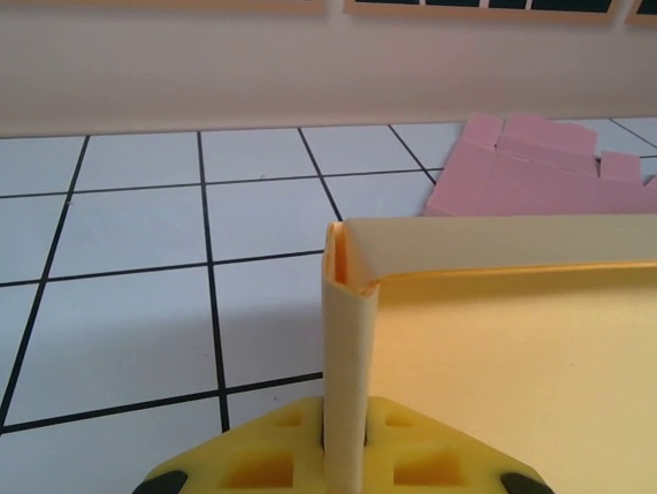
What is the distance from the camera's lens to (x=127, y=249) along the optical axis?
307 mm

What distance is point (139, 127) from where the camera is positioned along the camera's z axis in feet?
1.549

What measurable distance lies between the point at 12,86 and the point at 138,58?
0.117m

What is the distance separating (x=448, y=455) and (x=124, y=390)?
202 mm

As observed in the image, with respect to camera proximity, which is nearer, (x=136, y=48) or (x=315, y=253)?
(x=315, y=253)

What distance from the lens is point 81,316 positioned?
0.260 meters

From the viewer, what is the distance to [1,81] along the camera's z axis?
41.9cm

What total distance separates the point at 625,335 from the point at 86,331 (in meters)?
0.253

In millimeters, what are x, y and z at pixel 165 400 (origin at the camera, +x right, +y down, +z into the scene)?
(-80, 75, 223)

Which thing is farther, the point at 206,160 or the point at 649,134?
the point at 649,134

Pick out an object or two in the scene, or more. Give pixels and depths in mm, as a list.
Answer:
- box wall (536, 358): 108 mm

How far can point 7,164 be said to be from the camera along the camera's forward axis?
379mm

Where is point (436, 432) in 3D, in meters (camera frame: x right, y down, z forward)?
(0.018, 0.031, 0.075)

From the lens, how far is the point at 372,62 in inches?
19.33

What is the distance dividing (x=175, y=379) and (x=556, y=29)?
21.54 inches

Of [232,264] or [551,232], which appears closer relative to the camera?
[551,232]

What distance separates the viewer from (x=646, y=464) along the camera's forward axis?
119 mm

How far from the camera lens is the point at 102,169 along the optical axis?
38.3 cm
